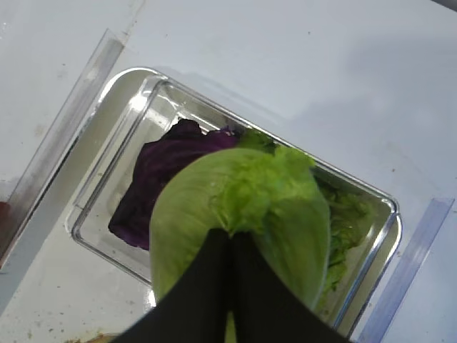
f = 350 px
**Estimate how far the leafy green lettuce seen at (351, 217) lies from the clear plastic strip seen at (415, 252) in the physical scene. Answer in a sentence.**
Measured in 3D, the distance from the clear plastic strip seen at (415, 252) to the leafy green lettuce seen at (351, 217) is 72 mm.

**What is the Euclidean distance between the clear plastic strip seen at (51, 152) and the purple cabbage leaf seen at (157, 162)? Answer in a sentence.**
Measured point to point, the clear plastic strip seen at (51, 152) and the purple cabbage leaf seen at (157, 162) are 117 mm apart.

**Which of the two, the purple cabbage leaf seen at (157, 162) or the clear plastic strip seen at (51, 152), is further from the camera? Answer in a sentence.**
Of the purple cabbage leaf seen at (157, 162) and the clear plastic strip seen at (51, 152), the more remote from the camera is the clear plastic strip.

